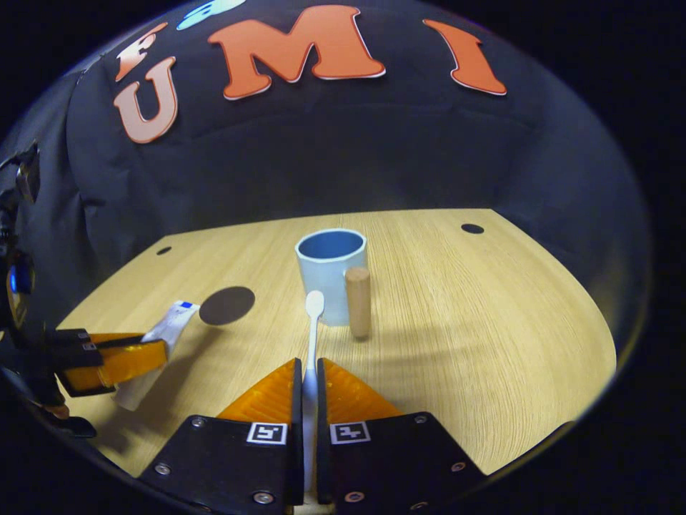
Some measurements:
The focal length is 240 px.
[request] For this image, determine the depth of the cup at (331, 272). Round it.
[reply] About 23 cm
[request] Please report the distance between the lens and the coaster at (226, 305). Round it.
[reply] About 31 cm
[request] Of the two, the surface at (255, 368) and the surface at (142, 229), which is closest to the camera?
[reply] The surface at (255, 368)
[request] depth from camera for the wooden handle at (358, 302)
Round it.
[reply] About 21 cm
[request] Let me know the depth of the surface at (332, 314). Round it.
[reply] About 26 cm
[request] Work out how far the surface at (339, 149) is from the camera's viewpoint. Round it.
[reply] About 51 cm
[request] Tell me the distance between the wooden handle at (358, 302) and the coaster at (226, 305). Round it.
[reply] About 21 cm
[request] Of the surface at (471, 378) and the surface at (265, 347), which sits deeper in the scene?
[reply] The surface at (265, 347)
